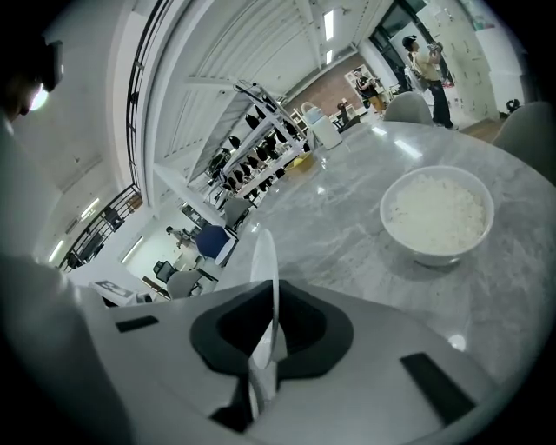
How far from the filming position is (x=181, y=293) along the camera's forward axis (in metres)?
1.099

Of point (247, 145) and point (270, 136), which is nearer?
point (247, 145)

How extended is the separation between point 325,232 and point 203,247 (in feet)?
5.702

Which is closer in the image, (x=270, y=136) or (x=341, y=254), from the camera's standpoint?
(x=341, y=254)

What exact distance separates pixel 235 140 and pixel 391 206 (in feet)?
7.711

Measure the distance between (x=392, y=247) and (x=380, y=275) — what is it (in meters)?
0.036

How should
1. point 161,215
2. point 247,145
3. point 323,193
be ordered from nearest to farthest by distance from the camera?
point 323,193 → point 247,145 → point 161,215

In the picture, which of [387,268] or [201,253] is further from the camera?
[201,253]

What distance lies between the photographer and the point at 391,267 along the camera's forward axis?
105 mm

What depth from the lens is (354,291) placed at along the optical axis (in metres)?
0.117

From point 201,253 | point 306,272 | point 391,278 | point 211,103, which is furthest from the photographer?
point 211,103

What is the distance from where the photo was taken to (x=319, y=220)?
248mm

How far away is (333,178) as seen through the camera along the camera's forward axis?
32.2 cm

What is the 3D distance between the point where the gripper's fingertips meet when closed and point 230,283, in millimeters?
268

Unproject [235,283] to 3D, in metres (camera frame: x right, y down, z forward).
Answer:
(-0.103, 0.166, 0.296)

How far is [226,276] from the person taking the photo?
36.1 cm

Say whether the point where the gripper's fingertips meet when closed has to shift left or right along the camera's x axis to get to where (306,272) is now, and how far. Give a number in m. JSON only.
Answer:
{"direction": "right", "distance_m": 0.049}

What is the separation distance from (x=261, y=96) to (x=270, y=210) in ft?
5.559

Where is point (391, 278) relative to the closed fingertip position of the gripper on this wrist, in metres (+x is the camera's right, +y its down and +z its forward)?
(0.119, 0.008, -0.009)

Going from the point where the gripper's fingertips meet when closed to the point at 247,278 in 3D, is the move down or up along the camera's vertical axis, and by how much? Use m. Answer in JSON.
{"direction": "down", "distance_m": 0.088}

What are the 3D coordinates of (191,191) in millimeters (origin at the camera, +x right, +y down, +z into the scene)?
(-1632, -476, 2213)

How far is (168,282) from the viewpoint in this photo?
3.575ft

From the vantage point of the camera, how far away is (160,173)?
6.391 feet

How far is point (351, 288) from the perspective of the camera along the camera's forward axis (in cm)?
12.2

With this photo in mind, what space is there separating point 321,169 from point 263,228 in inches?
10.88

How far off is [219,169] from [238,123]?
816 millimetres

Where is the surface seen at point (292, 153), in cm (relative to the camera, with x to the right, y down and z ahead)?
(15.2, -64.8, 126.1)
